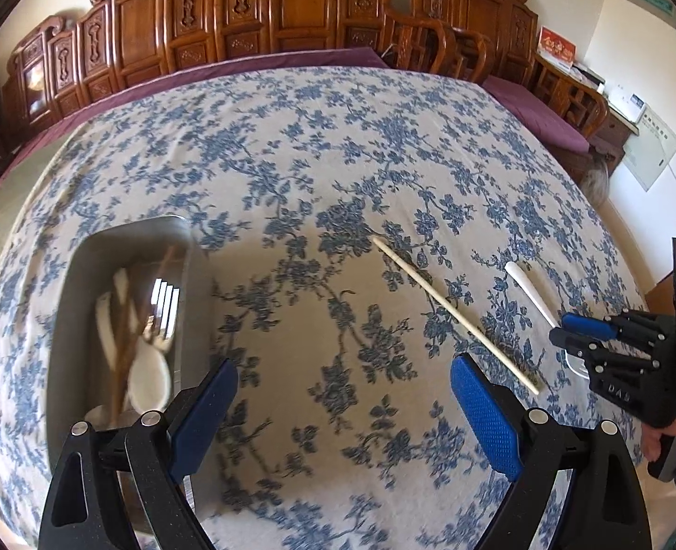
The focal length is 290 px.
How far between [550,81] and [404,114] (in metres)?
1.232

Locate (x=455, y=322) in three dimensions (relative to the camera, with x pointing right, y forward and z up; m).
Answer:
(0.093, 0.212, -0.037)

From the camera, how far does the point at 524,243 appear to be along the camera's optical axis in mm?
261

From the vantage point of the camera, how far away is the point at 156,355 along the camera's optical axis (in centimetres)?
15.7

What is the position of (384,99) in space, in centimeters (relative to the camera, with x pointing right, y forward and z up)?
(7.5, 41.0, 29.4)

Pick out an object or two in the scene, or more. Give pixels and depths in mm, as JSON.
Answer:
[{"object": "blue-flowered tablecloth", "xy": [345, 148], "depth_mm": 313}, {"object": "chopstick", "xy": [452, 312], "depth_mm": 212}, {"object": "steel tray", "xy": [112, 238], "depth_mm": 182}, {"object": "white spoon", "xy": [147, 377], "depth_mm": 144}, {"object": "metal fork", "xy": [164, 307], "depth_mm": 172}]

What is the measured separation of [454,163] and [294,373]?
1.009ft

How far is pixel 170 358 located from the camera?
7.03 inches

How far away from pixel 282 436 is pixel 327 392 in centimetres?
4.3

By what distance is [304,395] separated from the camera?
0.178 meters

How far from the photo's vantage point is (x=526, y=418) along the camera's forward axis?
0.065 metres

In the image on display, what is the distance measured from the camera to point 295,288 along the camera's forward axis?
21.9cm

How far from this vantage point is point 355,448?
16.1 cm

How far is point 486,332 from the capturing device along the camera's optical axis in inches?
8.19

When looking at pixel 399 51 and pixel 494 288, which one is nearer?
pixel 494 288

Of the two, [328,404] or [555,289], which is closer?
[328,404]

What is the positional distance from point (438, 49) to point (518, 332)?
2.389 ft

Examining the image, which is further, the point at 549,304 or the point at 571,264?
the point at 571,264
